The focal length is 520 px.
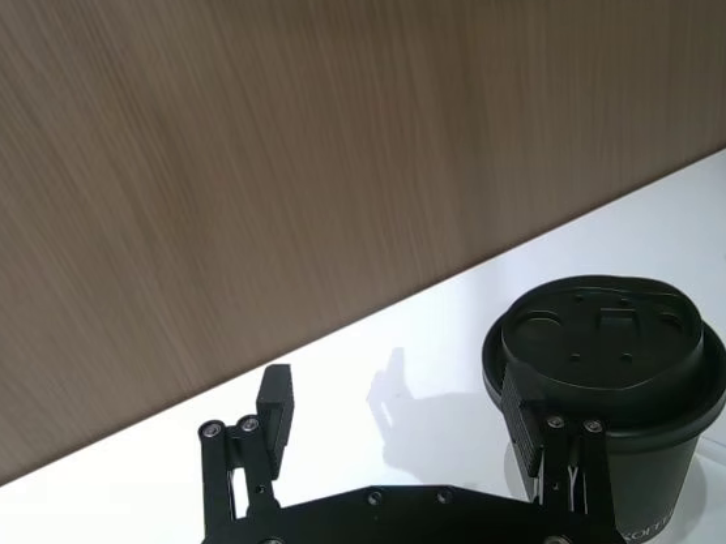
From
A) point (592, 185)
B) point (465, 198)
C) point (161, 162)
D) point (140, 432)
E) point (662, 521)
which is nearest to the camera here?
point (662, 521)

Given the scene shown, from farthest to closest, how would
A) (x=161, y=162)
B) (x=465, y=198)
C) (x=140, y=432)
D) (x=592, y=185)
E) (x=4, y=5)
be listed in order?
(x=592, y=185) > (x=465, y=198) > (x=140, y=432) > (x=161, y=162) > (x=4, y=5)

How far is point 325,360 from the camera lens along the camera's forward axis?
39.7 cm

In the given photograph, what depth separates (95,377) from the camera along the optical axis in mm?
361

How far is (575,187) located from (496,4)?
0.188 meters

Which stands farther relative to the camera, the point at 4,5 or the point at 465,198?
the point at 465,198

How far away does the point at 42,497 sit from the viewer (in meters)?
0.343

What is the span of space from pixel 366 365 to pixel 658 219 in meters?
0.307

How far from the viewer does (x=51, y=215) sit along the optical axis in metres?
0.314

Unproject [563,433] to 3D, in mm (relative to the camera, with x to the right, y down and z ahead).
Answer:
(57, 46, 143)

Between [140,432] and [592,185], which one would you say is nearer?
[140,432]

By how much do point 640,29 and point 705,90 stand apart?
5.05 inches

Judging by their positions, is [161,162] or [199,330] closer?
[161,162]

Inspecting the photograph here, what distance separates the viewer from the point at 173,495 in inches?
12.67

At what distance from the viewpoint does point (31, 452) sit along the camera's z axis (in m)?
0.361

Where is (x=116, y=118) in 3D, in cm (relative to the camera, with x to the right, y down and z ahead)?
(-14.6, -9.2, 31.0)

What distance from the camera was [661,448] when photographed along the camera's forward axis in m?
0.165

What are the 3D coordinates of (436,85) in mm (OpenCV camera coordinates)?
(56, -141, 385)

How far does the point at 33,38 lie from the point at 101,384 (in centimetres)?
22.0

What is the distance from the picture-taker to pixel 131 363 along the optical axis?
0.367 meters

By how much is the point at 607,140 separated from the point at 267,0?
33.6cm

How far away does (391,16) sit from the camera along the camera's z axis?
35.1 centimetres

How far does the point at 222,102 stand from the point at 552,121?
28.1 cm
